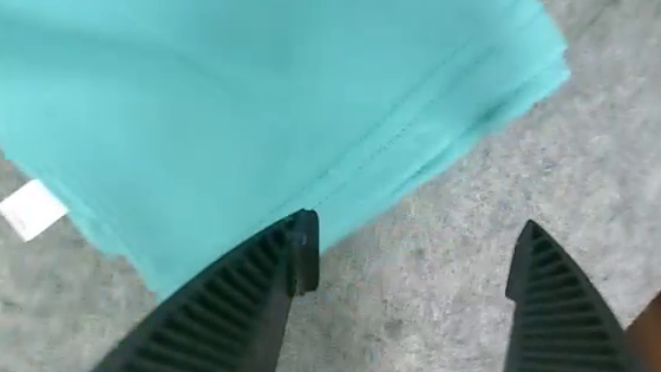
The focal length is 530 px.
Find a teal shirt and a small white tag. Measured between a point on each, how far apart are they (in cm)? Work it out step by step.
Teal shirt: pixel (239, 24), depth ~ 16.2 cm
Small white tag: pixel (32, 208), depth ~ 15.9 cm
Difference in the image plane ~ 8.2 cm
Depth difference = 16.2 - 15.9 = 0.3 cm
Distance = sqrt(difference in the image plane**2 + depth difference**2) = sqrt(8.2**2 + 0.3**2) = 8.2 cm
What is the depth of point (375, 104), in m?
0.15
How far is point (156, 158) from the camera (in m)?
0.16
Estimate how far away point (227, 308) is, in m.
0.10
